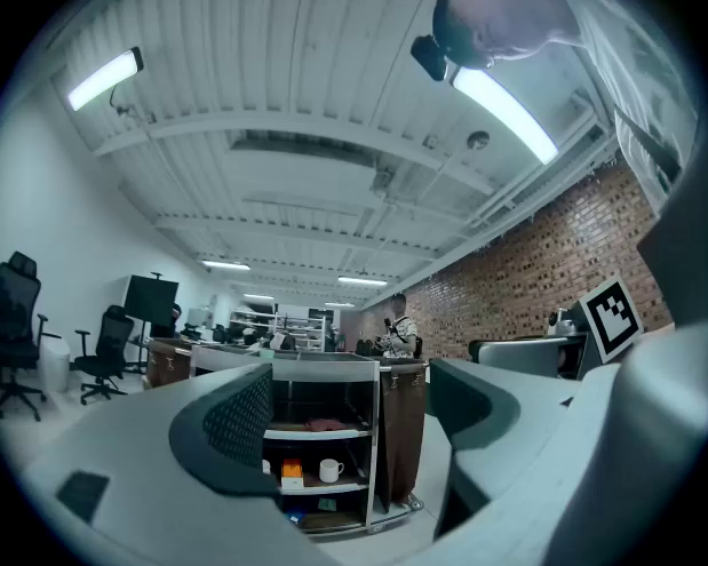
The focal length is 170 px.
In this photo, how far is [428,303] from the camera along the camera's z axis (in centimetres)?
359.0

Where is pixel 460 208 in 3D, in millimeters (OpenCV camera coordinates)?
(1551, -1074, 2159)

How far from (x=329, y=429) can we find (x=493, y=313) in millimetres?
2555

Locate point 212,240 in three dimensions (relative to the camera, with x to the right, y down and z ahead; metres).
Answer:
(-3.137, -0.915, 3.123)

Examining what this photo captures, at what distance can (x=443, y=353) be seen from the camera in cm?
291.1

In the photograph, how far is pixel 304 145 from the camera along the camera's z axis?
1331mm

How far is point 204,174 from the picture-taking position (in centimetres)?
157.7

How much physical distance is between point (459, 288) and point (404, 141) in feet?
8.147

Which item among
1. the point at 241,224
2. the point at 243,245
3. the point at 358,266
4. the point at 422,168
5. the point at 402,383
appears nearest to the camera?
the point at 402,383

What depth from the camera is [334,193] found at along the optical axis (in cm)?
170.2

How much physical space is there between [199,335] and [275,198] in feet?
12.223

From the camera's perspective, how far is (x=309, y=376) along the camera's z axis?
2.025ft

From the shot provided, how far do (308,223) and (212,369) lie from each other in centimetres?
260.7

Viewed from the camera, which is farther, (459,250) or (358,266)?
(358,266)

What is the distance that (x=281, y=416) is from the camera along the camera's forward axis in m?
0.677

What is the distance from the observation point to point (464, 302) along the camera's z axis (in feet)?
8.582

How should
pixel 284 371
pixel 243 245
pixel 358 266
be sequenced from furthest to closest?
pixel 358 266, pixel 243 245, pixel 284 371

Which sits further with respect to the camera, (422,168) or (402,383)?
(422,168)

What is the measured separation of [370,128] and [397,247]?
7.343 feet

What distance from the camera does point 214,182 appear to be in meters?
1.740

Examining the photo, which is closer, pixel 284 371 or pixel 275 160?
pixel 284 371

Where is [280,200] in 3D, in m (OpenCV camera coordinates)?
(-0.864, -0.970, 1.825)

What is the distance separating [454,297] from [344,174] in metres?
2.695
